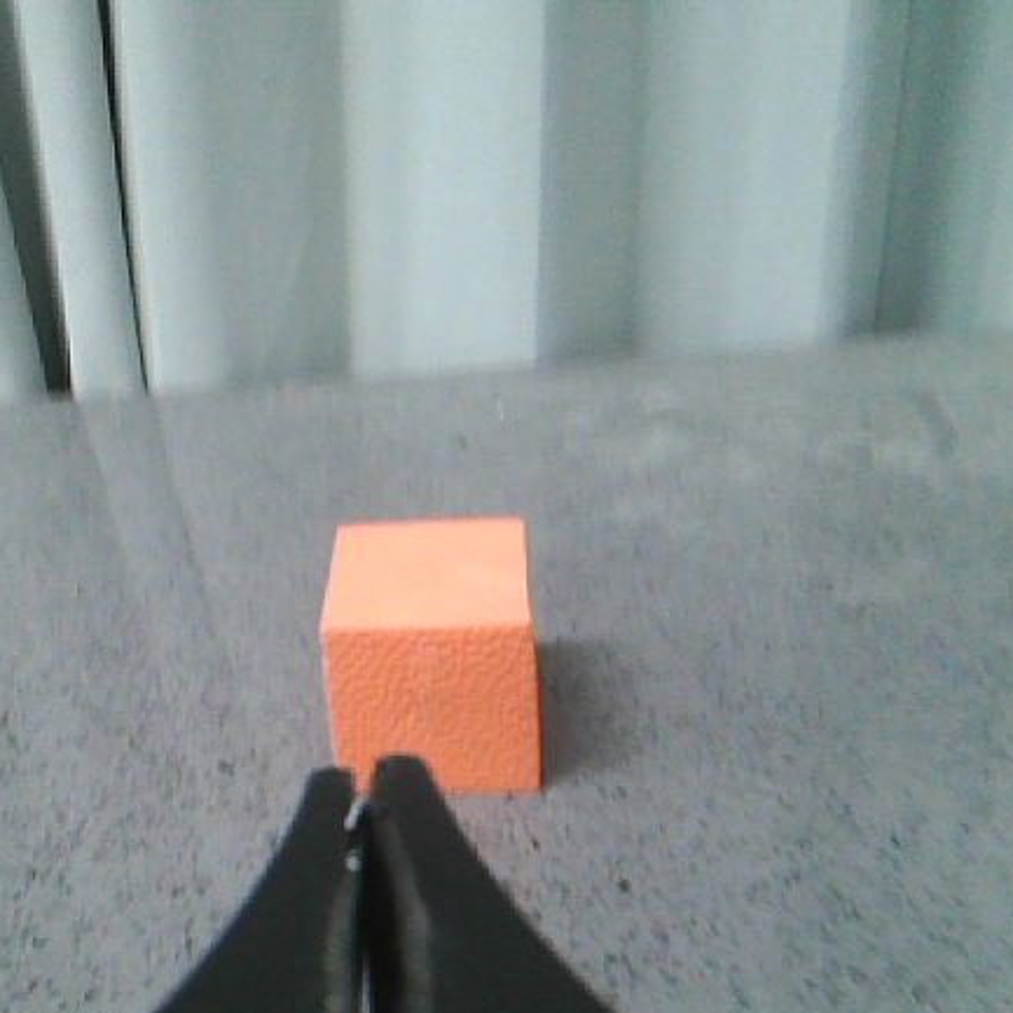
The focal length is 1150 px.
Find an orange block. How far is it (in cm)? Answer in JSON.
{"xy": [429, 632], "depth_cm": 30.8}
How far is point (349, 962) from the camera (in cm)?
8.0
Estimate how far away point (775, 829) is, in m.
0.311
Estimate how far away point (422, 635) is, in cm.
30.9
